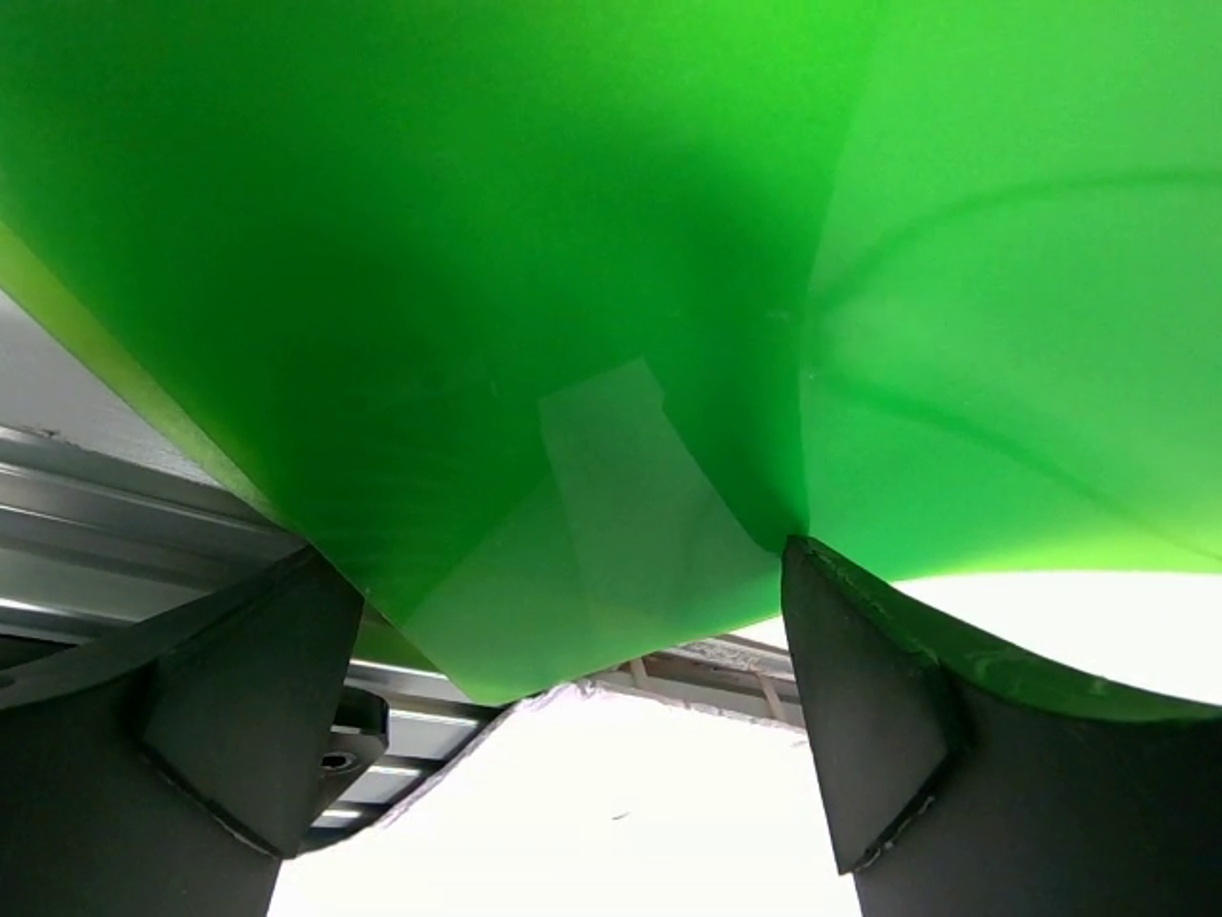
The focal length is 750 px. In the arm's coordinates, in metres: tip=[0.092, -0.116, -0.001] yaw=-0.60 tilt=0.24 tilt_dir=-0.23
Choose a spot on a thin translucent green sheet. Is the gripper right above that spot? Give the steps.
Thin translucent green sheet: at (554, 304)
Going straight down, the gripper lands at: (569, 550)
Error right in the picture ≈ -0.002 m
Error up in the picture ≈ 0.065 m
Picture right, in the arm's axes = (cos(yaw), sin(yaw)) = (cos(-0.60), sin(-0.60)) = (0.825, -0.565)
Picture up, in the arm's axes = (-sin(yaw), cos(yaw)) = (0.565, 0.825)
Move = error right × picture right + error up × picture up = -0.002 × (0.825, -0.565) + 0.065 × (0.565, 0.825) = (0.035, 0.055) m
New position = tip + move = (0.092, -0.116) + (0.035, 0.055) = (0.127, -0.061) m
Length of the move = √(0.035² + 0.055²) = 0.065 m
Lined up (within 0.02 m)? 0.065 ≥ 0.02, so no
